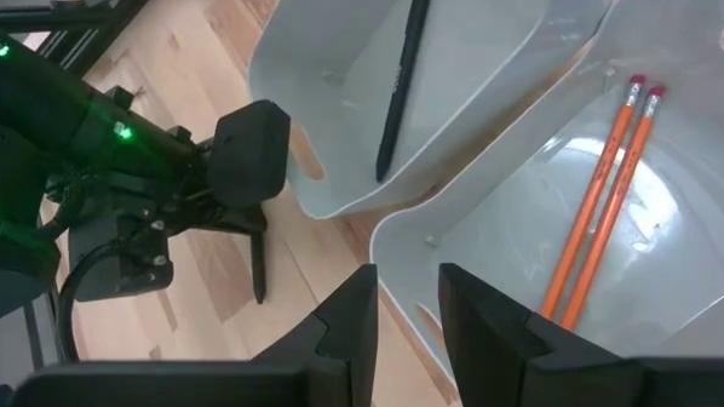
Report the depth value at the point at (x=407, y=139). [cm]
29.2 centimetres

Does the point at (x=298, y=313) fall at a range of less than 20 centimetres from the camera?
no

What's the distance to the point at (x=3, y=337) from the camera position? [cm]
188.0 centimetres

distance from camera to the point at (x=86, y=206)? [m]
0.216 metres

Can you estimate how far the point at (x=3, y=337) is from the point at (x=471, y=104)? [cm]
252.1 centimetres

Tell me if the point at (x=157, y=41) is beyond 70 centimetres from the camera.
no

